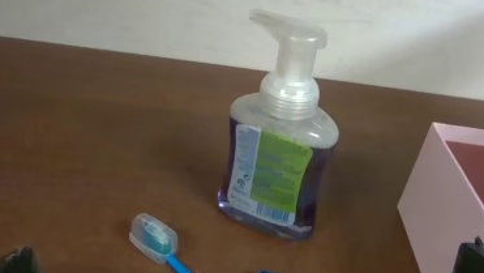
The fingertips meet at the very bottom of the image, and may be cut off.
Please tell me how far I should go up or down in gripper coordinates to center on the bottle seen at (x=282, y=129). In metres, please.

Down: 0.063 metres.

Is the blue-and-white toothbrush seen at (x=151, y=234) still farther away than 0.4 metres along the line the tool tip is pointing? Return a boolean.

False

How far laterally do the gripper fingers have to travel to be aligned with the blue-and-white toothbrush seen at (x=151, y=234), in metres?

Left: 0.070 metres.

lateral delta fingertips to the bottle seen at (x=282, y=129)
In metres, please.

Right: 0.022 metres.

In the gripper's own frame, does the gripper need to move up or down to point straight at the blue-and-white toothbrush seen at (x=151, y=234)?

Down.

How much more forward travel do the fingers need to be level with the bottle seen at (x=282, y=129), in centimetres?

18.8 centimetres.

